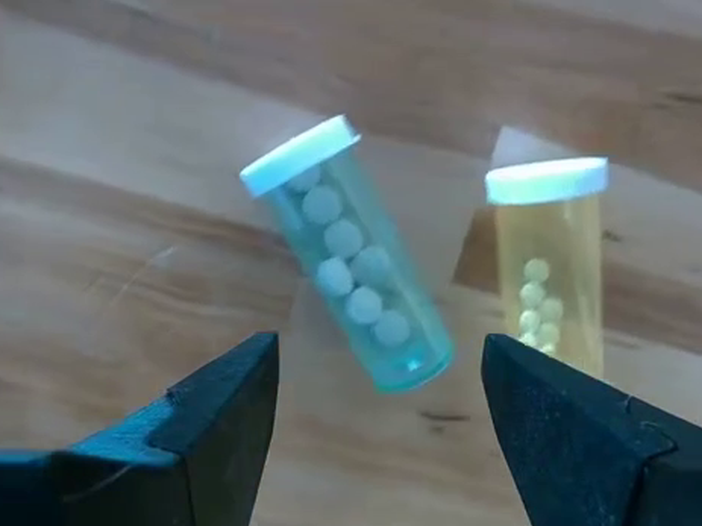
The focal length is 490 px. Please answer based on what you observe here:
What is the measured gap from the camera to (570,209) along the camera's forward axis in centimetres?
12.2

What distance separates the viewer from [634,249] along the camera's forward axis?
13.6 cm

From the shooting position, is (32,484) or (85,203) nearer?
(32,484)

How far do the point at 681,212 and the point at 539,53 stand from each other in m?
0.060

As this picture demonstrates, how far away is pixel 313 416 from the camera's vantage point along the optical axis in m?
0.132

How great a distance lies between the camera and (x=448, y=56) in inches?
4.90

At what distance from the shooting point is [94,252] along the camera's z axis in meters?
0.120

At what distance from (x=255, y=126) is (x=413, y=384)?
0.245 ft

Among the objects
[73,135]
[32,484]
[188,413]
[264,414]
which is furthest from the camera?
[73,135]

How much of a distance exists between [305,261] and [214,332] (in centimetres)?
3.1

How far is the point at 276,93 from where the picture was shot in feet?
0.396

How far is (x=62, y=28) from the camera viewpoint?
113 millimetres

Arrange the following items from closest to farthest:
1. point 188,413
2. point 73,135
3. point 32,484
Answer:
point 32,484 < point 188,413 < point 73,135

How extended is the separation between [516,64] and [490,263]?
0.052 m

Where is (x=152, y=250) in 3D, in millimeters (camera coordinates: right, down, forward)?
(-50, -3, 122)

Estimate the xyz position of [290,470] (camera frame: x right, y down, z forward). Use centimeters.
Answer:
(-1.7, 5.7, 13.3)

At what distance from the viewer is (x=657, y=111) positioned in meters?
0.133

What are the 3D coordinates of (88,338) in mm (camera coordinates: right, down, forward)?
(-67, 19, 123)

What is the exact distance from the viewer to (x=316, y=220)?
11.4 cm

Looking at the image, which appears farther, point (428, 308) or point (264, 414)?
point (428, 308)

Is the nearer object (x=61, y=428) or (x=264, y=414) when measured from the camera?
(x=264, y=414)
